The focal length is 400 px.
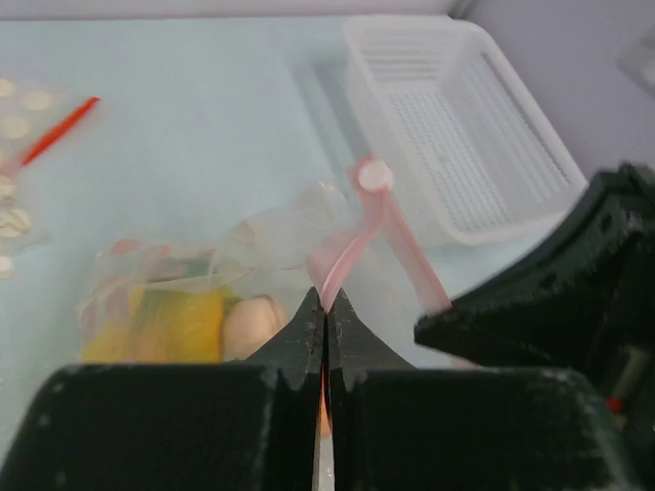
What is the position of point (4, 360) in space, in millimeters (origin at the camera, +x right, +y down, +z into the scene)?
(-276, 95, 335)

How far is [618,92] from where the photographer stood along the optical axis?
0.645 m

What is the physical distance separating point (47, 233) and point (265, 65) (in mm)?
369

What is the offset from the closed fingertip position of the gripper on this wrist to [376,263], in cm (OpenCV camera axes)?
(5.8, 0.0, 34.6)

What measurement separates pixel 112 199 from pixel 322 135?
0.282 meters

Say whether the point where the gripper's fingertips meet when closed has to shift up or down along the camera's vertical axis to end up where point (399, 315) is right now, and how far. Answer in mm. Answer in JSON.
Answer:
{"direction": "down", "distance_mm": 62}

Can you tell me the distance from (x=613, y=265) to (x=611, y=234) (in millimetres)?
12

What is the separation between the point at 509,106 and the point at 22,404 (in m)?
0.689

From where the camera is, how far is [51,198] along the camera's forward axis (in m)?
0.405

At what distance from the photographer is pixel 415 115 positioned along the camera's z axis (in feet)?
2.106

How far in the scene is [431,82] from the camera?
68.0 cm

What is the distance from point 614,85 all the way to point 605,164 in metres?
0.128

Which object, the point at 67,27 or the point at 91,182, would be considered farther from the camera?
the point at 67,27

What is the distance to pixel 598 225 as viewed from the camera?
0.525ft

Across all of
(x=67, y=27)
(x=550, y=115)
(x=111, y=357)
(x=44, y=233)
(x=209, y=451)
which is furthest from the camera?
(x=550, y=115)

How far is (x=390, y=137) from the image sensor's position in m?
0.475

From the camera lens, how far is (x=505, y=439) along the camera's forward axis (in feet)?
0.101

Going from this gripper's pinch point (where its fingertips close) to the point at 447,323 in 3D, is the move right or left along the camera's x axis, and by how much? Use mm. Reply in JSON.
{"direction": "right", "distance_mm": 61}

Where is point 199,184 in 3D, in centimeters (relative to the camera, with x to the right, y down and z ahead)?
(-15.4, -7.5, 46.7)

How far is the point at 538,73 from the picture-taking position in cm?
74.3

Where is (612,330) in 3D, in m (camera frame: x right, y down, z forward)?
(0.110, 0.032, 0.155)

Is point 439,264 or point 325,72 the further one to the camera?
point 325,72

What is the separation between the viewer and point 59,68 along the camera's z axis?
474 mm

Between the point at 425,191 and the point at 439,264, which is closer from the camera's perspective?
the point at 425,191

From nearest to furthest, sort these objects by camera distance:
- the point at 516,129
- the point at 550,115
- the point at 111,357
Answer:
the point at 111,357 → the point at 516,129 → the point at 550,115

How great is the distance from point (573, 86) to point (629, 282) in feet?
2.311

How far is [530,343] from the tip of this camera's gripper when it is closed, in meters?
0.102
